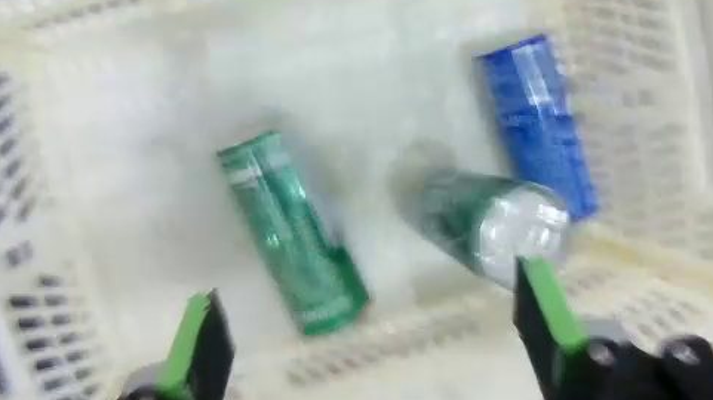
the green can at (291, 233) aperture needed (inches)	1.6
direct distance the blue can at (540, 120)–the green can at (291, 233) (inches)	6.7
depth of the blue can at (540, 120) (inches)	12.8
measured depth of the green can at (291, 233) (inches)	12.2
